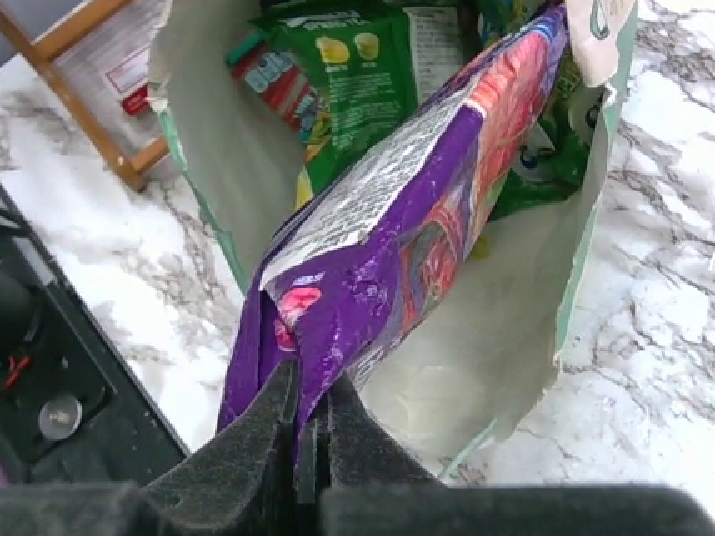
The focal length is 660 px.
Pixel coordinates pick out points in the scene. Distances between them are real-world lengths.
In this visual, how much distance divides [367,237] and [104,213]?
0.394 metres

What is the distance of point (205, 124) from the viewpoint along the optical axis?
0.290m

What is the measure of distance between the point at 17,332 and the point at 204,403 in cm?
13.8

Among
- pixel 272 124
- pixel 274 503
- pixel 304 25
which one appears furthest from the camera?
pixel 272 124

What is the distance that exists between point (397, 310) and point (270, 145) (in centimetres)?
21.3

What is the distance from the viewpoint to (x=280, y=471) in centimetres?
8.4

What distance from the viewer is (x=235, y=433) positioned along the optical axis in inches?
3.83

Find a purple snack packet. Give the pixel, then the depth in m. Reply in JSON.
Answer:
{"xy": [414, 232], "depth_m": 0.139}

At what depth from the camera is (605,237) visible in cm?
38.6

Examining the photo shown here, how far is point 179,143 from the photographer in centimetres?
26.8

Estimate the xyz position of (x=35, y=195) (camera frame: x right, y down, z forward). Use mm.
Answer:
(-248, -56, 499)

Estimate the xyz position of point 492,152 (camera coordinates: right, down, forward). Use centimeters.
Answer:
(3.3, -2.9, 16.4)

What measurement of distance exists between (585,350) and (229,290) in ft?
0.724

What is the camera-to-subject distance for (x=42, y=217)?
48.9 cm

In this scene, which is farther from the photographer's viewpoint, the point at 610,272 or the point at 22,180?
the point at 22,180

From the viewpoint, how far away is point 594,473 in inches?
13.12

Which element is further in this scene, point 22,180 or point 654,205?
point 22,180

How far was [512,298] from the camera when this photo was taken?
366 millimetres
